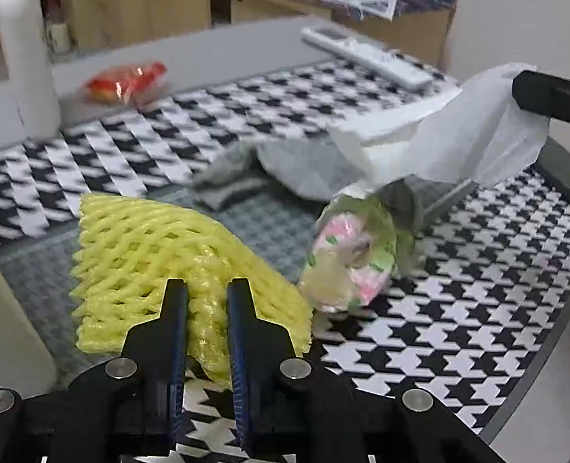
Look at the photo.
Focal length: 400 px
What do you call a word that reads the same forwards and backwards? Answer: It is called a palindrome.
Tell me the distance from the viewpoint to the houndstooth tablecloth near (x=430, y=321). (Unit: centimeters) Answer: It's 21.3 centimetres away.
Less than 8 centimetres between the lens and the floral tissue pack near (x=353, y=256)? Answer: Nope.
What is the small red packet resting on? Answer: The red packet is resting on the table.
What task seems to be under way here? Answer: Robot grippers seem to be handling soft items on a table.
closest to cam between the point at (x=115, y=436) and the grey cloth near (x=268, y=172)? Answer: The closer one is the point at (x=115, y=436).
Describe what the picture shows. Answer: A yellow foam net, a grey cloth, a thin white sheet and a pink and green patterned pack are on or above a table with a black and white cloth, with dark gripper jaws in the foreground.
